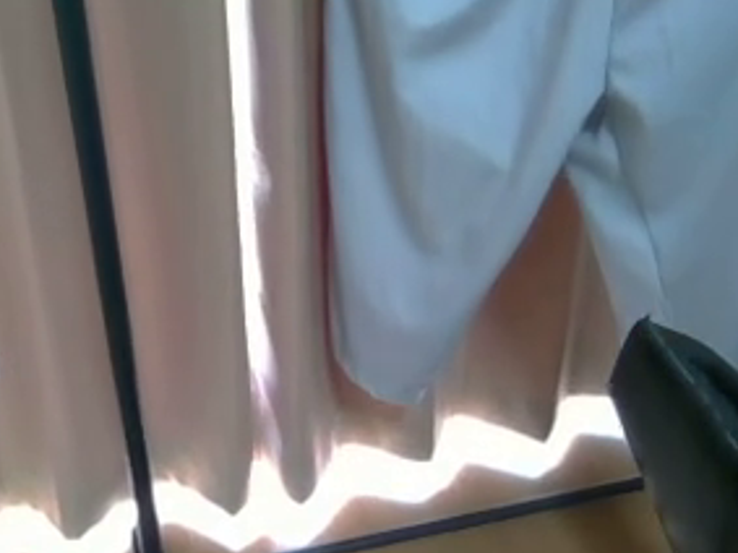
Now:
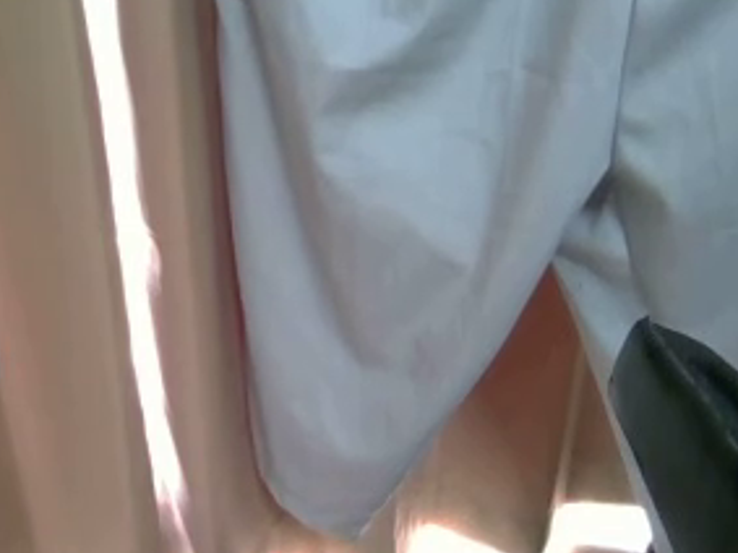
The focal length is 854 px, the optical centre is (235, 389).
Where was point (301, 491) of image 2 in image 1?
[369, 362]
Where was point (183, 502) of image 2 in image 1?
[272, 382]
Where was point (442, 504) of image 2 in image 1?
[469, 393]
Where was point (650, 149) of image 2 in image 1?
[631, 79]
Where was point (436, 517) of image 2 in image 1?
[464, 405]
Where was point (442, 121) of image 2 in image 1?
[488, 62]
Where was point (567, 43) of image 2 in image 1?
[576, 5]
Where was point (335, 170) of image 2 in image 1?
[410, 101]
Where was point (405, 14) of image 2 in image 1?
out of view
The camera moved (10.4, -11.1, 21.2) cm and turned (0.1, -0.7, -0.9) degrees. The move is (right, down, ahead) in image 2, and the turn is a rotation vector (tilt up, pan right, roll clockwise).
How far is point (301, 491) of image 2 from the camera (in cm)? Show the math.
In image 1: (369, 362)
Lens distortion: small
Without the rotation = (369, 362) rotated by (-0.1, 0.7, 0.9) degrees = (380, 366)
Disparity in y = 366 - 491 = -125 px
Pixels from centre = 366 - 389 = -23 px
Depth = (focal length * move down - pixels from centre * move ahead) / disparity = (854 * (-11.1) - (-23) * 21.2) / (-125) = (-9479.4 - (-487.6)) / (-125) = -8991.8 / (-125) = 71.9 cm
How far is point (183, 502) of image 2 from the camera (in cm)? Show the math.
In image 1: (272, 382)
Lens distortion: small
Without the rotation = (272, 382) rotated by (-0.1, 0.7, 0.9) degrees = (283, 384)
Disparity in y = 384 - 502 = -118 px
Pixels from centre = 384 - 389 = -5 px
Depth = (focal length * move down - pixels from centre * move ahead) / disparity = (854 * (-11.1) - (-5) * 21.2) / (-118) = (-9479.4 - (-106)) / (-118) = -9373.4 / (-118) = 79.4 cm
